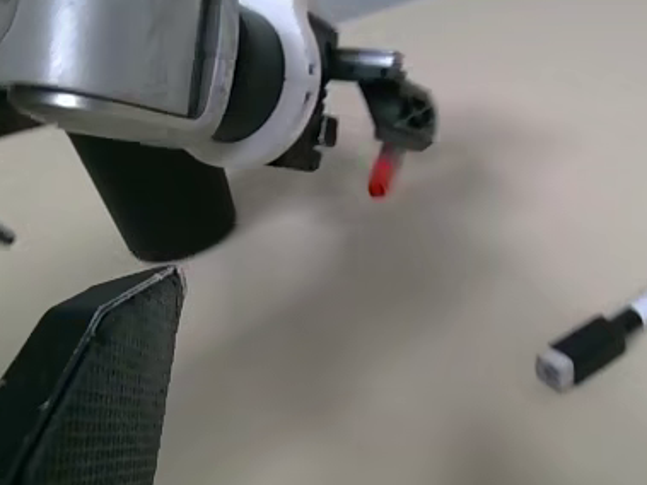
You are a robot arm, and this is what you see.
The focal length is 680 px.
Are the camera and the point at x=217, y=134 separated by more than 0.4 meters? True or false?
false
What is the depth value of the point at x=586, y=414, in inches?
7.8 inches
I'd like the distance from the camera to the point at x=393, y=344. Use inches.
9.7 inches
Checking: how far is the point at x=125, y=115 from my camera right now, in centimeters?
17.0 centimeters
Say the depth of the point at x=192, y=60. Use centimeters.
18.0 centimeters
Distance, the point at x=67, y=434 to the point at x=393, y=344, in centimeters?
19.1 centimeters
